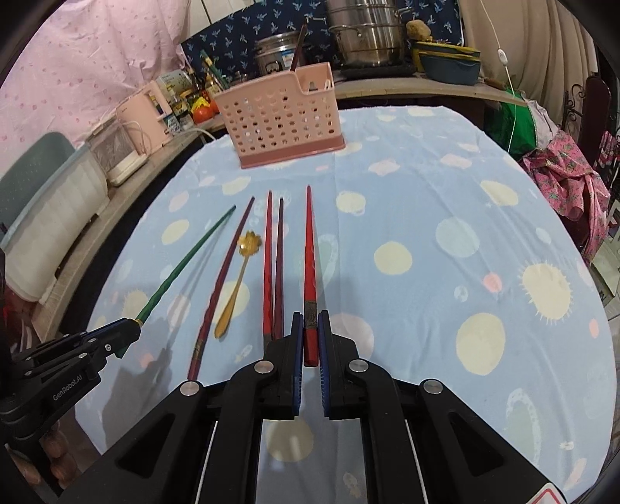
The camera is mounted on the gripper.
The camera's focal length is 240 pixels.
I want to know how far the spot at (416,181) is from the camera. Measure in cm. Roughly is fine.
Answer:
approx. 26 centimetres
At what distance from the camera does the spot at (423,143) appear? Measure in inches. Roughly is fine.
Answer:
approx. 13 inches
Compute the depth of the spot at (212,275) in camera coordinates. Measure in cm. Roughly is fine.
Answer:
approx. 24 centimetres
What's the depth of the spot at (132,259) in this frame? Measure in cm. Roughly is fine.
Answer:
approx. 31 centimetres
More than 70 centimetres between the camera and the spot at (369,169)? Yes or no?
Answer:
no
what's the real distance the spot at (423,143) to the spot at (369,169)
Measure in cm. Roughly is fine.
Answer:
approx. 13 centimetres
